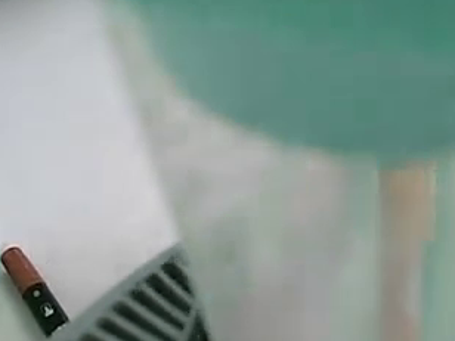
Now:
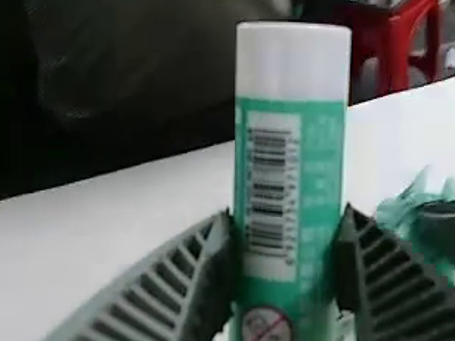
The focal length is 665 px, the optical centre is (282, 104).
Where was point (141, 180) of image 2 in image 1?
out of view
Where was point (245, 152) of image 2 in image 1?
moved
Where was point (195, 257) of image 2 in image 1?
on the gripper
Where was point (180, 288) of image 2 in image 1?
on the gripper
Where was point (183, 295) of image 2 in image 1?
on the gripper
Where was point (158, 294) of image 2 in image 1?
on the gripper
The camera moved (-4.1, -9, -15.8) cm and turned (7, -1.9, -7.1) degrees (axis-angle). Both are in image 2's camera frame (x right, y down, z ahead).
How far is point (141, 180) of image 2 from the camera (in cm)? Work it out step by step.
Match in image 1: out of view, so can't triangulate
Depth ≈ 60.1 cm
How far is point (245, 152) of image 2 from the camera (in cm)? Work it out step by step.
Match in image 1: it moved, so can't triangulate
Depth ≈ 12.6 cm
